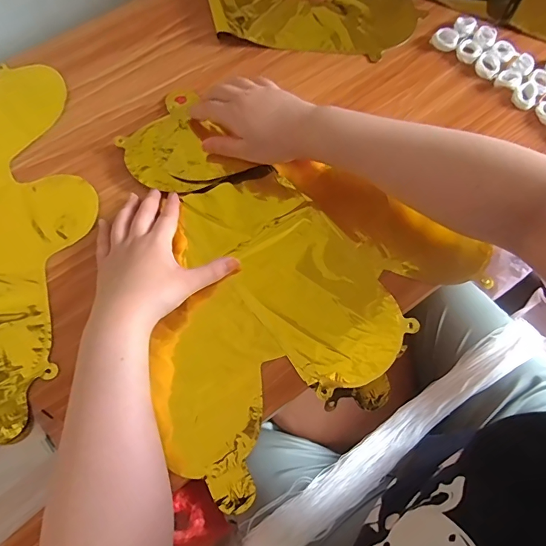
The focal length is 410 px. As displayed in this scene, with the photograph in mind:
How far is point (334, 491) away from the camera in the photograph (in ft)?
1.703

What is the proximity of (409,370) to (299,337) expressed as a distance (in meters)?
0.334

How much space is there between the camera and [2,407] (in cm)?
38.0

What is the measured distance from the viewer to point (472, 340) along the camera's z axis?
0.592 m

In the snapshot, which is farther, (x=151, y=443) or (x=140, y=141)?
(x=140, y=141)

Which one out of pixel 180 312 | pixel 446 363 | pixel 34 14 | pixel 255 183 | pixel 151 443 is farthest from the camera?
pixel 34 14

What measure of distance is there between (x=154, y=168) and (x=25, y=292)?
0.189m

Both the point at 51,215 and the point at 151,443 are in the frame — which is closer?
the point at 151,443

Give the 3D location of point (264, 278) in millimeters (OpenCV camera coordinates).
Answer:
(-8, 7, 420)

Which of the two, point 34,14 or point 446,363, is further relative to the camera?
point 34,14

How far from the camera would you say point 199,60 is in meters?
0.547

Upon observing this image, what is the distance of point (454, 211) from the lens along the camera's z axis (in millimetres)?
383

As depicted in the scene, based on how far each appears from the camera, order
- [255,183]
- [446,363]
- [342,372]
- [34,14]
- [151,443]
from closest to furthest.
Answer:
1. [151,443]
2. [342,372]
3. [255,183]
4. [446,363]
5. [34,14]

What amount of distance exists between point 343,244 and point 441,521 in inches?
10.49

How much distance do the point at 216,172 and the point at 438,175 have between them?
0.787 feet

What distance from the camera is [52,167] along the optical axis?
492 mm

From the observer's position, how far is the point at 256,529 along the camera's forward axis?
0.529 metres

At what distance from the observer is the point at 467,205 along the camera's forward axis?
371 millimetres

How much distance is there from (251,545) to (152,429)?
32.1cm

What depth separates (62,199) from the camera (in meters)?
0.472

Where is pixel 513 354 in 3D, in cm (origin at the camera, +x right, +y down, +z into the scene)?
(35.0, 12.0, 56.7)

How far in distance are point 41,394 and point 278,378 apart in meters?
0.222

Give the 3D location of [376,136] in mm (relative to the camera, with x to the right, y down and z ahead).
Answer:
(97, -126, 385)
